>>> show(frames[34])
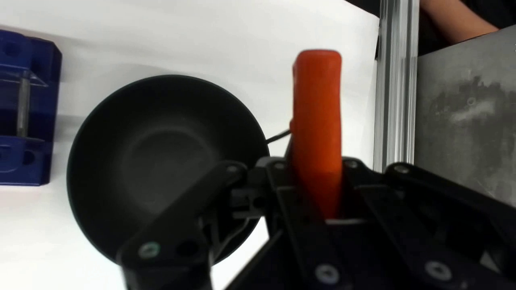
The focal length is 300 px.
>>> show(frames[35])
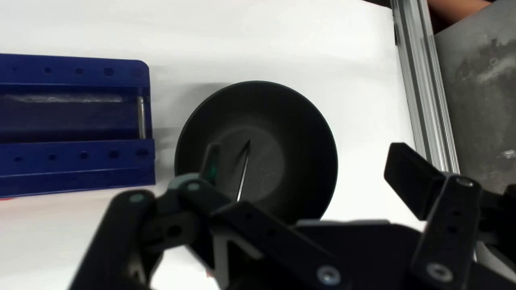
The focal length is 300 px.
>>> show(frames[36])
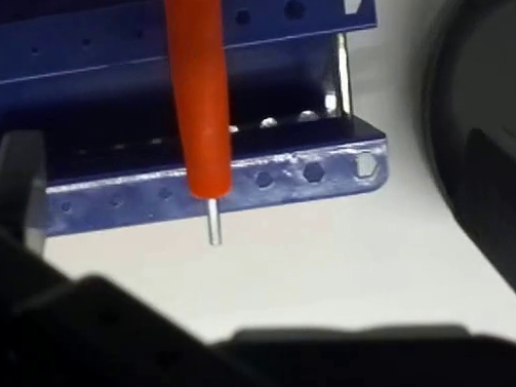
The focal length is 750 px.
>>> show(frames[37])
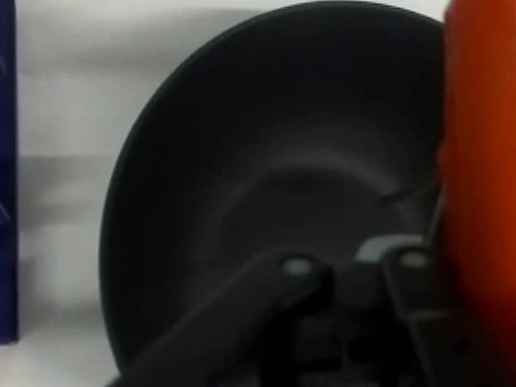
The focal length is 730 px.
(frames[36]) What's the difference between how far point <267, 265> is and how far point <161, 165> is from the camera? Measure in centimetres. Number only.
7.1
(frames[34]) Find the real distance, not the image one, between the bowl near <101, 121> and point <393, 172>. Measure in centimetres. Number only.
23.5
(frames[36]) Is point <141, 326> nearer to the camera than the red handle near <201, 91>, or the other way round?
point <141, 326>
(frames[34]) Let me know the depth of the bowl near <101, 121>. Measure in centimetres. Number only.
25.5
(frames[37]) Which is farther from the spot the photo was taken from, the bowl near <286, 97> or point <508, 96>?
bowl near <286, 97>
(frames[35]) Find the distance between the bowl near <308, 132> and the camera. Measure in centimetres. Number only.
35.2
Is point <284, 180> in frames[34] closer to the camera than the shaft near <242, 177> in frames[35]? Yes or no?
yes
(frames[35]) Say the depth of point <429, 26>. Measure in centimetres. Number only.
45.9
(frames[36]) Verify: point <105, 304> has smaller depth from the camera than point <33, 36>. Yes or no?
yes
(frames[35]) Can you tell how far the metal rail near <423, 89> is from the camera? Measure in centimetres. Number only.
44.1
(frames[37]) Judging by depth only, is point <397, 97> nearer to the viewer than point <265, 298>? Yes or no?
no
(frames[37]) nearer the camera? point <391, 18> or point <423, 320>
point <423, 320>
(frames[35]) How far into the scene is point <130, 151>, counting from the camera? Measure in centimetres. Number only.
27.0
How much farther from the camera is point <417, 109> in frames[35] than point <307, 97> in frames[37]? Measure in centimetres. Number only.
16.1
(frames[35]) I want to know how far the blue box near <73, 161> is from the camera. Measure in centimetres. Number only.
25.3
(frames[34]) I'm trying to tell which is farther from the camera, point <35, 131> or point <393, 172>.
point <35, 131>
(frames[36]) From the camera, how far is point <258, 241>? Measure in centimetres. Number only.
40.0
